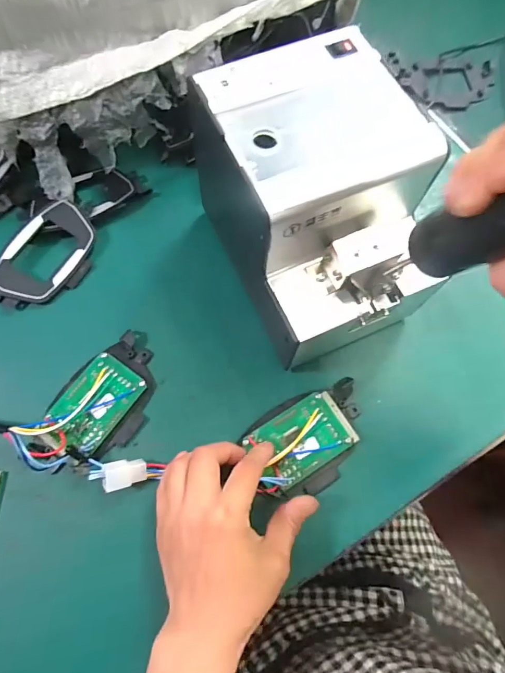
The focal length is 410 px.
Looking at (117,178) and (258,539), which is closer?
(258,539)

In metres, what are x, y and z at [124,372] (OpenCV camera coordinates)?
(-0.104, 0.030, 0.329)

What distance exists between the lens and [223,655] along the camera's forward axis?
0.233m

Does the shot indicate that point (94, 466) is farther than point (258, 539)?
Yes

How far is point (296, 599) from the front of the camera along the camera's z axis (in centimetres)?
43.5

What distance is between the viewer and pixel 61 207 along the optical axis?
0.368 metres

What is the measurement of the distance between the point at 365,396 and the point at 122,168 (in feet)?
1.036

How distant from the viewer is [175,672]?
0.230m

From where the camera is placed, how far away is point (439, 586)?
1.434ft

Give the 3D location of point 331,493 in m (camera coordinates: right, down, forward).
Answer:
(0.061, 0.120, 0.312)

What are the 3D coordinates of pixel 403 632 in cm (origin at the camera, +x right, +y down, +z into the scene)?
(13.6, 26.5, 36.8)

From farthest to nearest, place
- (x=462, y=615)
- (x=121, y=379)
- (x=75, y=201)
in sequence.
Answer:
(x=462, y=615)
(x=75, y=201)
(x=121, y=379)

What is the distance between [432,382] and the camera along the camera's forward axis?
1.090 feet

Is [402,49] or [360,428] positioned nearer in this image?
[360,428]

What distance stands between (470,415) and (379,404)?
6.8cm

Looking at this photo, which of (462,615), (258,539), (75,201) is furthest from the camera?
(462,615)

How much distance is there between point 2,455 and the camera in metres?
0.317

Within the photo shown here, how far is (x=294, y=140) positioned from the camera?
245mm

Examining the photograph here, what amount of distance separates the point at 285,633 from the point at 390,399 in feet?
0.807

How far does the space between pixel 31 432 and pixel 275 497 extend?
18.8 centimetres

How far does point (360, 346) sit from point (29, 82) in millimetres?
350

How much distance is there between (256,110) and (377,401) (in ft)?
0.771

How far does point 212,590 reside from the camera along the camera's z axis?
23.4 centimetres
